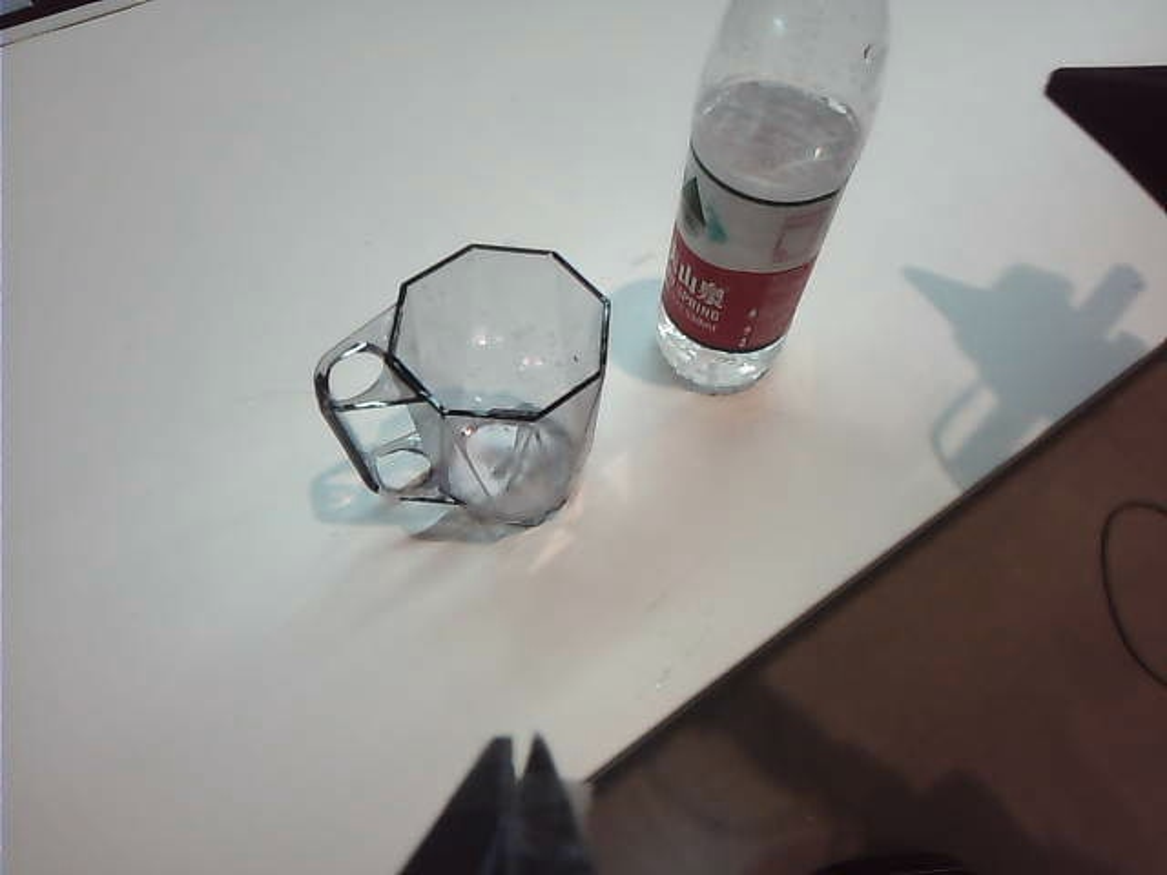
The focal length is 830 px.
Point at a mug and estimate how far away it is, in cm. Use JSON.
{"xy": [487, 350], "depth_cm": 35.2}
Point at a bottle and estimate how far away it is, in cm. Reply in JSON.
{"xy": [788, 95], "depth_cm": 28.4}
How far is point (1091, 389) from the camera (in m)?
0.429
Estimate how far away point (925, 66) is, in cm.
55.8
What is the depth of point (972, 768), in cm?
75.2
